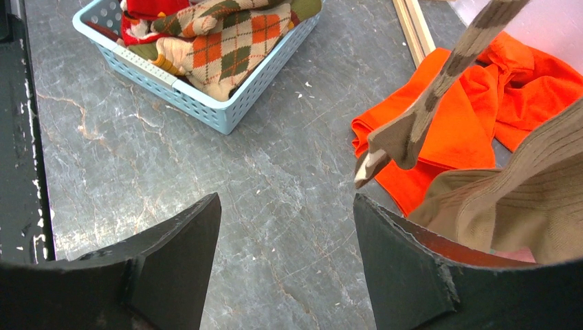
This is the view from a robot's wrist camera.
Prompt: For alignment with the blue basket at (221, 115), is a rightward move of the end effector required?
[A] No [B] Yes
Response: A

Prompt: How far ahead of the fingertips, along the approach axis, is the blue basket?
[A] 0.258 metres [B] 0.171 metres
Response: B

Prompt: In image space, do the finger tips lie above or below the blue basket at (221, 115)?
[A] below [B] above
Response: A

